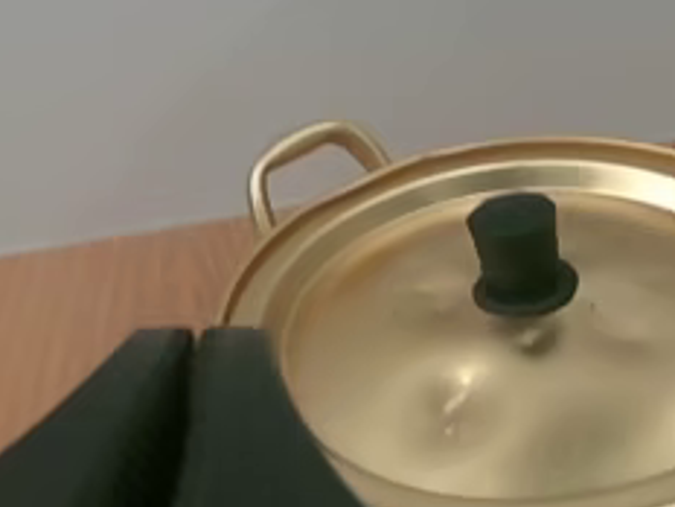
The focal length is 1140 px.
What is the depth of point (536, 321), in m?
0.29
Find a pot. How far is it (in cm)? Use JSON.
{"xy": [574, 359], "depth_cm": 27.9}
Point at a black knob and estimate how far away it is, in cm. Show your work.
Position in the image: (528, 278)
Edge pixels: (518, 193), (528, 315)
Apparent span = √((528 - 518)² + (315 - 193)²) = 122 px
Physical span ≈ 3.2 cm
Distance from the camera = focal length · physical span / apparent span = 1140 · 3.2 / 122 = 29.9 cm
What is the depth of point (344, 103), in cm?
50.3
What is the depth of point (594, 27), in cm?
49.7
